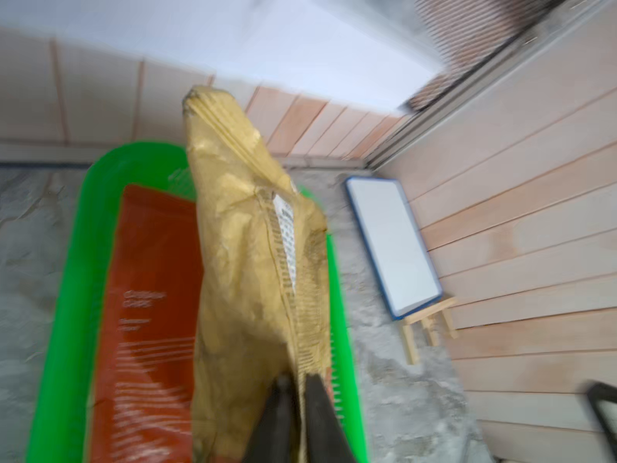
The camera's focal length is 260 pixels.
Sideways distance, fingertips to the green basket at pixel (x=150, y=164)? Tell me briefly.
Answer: My estimate is 13.4 centimetres left.
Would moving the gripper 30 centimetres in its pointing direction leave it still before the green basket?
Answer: No.
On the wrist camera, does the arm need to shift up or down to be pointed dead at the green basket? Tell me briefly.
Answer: Up, in its own frame.
